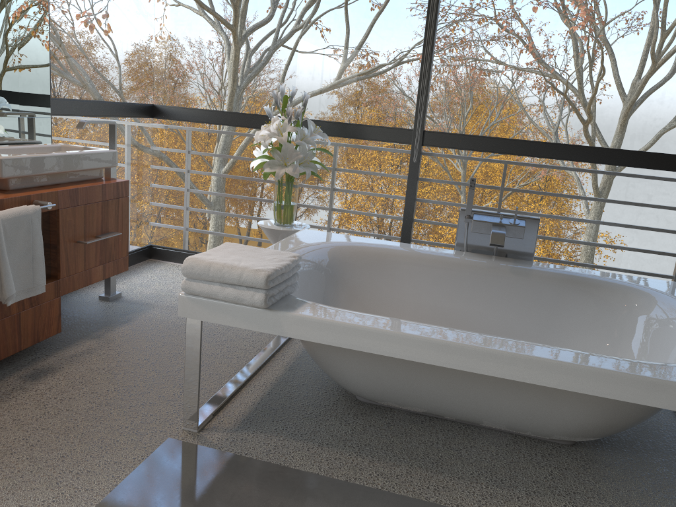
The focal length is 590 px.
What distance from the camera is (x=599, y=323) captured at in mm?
2645

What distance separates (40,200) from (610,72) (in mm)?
4361

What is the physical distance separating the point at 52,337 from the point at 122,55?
12.6 feet

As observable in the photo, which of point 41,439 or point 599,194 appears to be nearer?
point 41,439

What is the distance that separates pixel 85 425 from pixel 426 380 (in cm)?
121

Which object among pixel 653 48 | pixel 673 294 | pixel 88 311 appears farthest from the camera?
pixel 653 48

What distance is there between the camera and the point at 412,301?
2.87 meters

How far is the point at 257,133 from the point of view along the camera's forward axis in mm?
3182

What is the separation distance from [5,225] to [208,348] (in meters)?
1.03

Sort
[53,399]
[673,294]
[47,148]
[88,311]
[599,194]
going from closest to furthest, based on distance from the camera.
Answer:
[53,399] → [673,294] → [47,148] → [88,311] → [599,194]

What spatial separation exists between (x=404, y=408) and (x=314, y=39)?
13.9 feet

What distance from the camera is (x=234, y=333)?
2991mm

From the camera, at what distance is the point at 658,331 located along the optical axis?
2429 mm

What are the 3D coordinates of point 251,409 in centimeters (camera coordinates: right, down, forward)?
(-33, 62, 226)

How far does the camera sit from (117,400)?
7.33 ft

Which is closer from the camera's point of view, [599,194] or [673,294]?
[673,294]

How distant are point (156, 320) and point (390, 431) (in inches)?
57.9

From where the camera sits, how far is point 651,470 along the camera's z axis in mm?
2093

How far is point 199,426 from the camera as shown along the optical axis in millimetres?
2073

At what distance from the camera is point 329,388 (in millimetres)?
2488

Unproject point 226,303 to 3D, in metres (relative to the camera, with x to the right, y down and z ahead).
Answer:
(-0.37, 0.18, 1.93)

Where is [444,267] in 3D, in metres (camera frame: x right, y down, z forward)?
(0.52, 0.10, 2.87)

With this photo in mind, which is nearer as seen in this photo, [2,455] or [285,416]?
[2,455]
